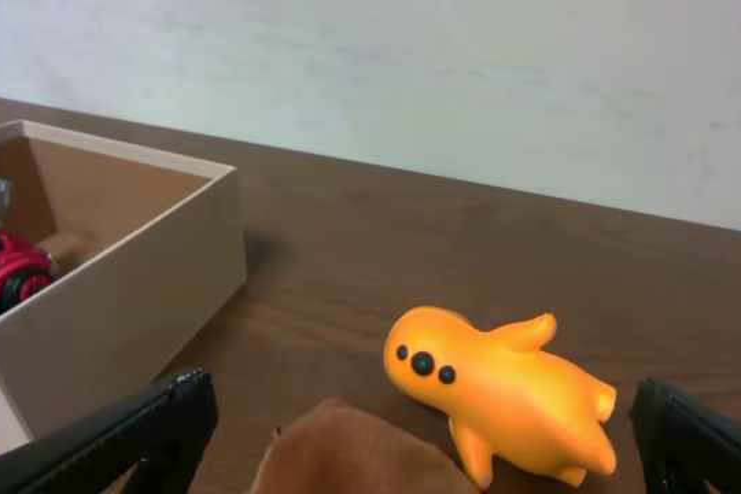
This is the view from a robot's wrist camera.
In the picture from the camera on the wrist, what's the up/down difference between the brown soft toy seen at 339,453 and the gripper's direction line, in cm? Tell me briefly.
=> Roughly 9.1 cm down.
